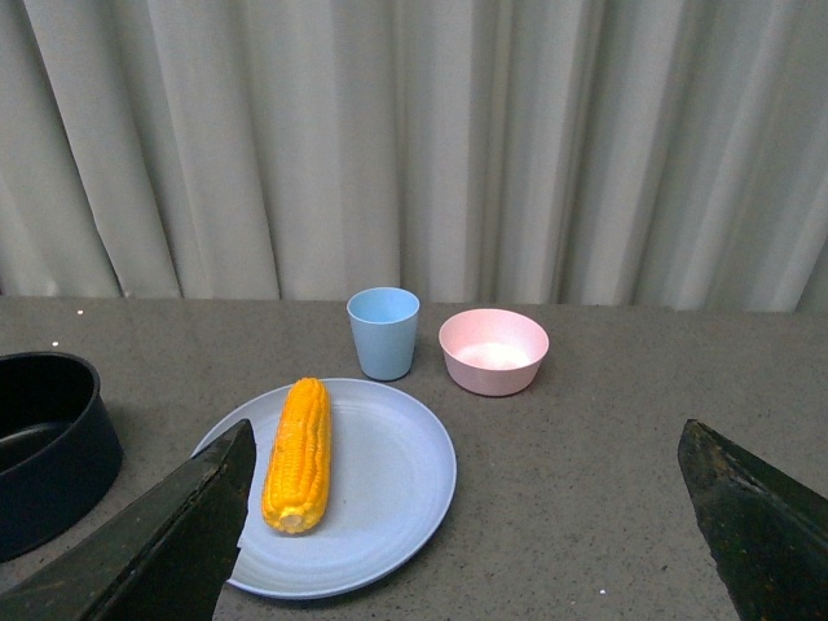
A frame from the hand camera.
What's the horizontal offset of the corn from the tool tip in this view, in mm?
For the fingers to line up with the corn, the hand should shift 96 millimetres left.
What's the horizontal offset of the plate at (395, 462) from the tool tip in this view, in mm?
For the fingers to line up with the plate, the hand should shift 27 millimetres left.
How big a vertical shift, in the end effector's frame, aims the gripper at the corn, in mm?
For the arm to point straight at the corn, its up/down shift in the gripper's own frame is 228 millimetres down.
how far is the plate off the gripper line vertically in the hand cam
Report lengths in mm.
Looking through the wrist camera, the vertical separation between the gripper's forward line and the plate is 273 millimetres down.
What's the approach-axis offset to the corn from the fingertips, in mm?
Looking down the gripper's axis, the fingertips are behind the corn by 193 millimetres.
